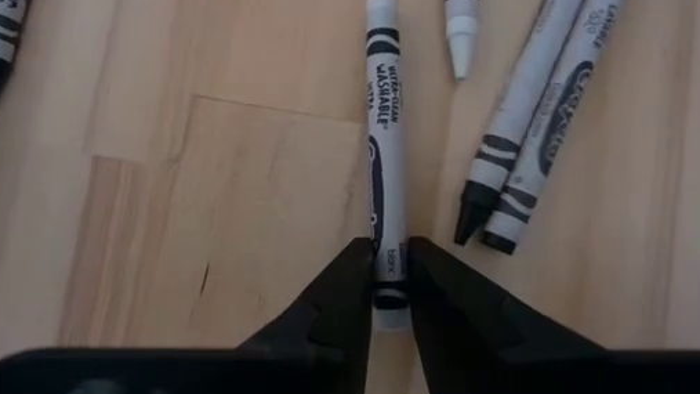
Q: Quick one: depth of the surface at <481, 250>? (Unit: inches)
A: 4.0in from the camera.
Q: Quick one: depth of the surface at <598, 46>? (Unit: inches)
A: 3.7in from the camera.
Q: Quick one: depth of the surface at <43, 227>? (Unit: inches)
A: 4.4in from the camera.
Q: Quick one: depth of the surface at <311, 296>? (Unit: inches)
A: 2.9in from the camera.
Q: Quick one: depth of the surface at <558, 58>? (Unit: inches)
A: 3.9in from the camera.
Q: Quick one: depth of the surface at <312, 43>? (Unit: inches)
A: 4.2in from the camera.
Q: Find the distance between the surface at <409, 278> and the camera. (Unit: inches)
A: The depth is 3.9in.
